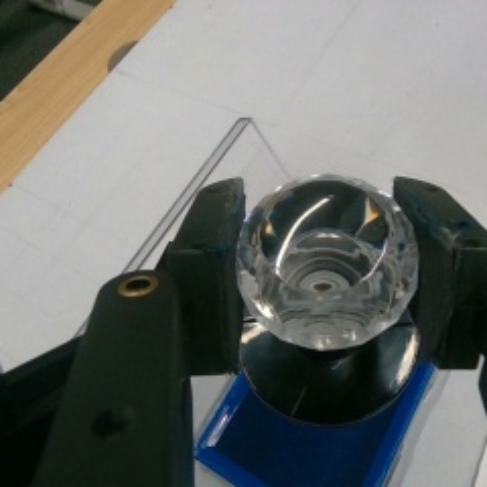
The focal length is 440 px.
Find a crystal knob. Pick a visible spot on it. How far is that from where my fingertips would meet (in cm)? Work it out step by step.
Where the fingertips would meet: at (316, 224), depth ≈ 10.8 cm
Crystal knob: at (327, 252), depth ≈ 10.0 cm
Forward = object depth - fingertip depth = 10.0 - 10.8 = -0.8 cm
Right of the fingertips ≈ 0.2 cm
Down from the fingertips ≈ 0.7 cm
Straight-line distance = √(forward² + right² + down²) = √((-0.8)² + 0.2² + 0.7²) = 1.1 cm
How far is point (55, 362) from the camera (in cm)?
7.2
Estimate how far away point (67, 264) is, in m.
0.277
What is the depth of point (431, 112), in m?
0.295
